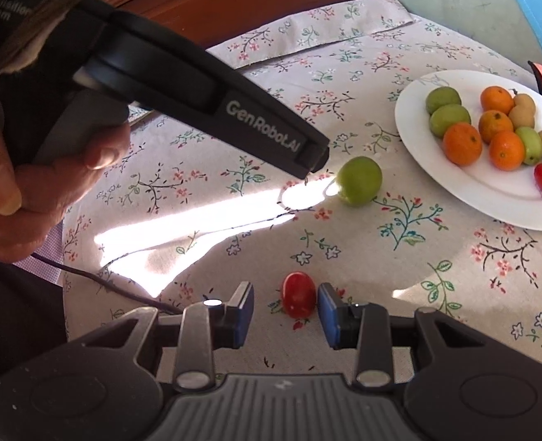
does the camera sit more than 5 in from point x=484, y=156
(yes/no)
Yes.
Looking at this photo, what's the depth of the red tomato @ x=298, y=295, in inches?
6.3 in.
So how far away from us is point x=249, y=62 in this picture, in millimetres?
344 mm.
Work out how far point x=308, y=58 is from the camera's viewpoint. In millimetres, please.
344 mm.
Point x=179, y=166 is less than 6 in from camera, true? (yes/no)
No.
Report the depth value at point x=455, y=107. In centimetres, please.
19.8 cm.
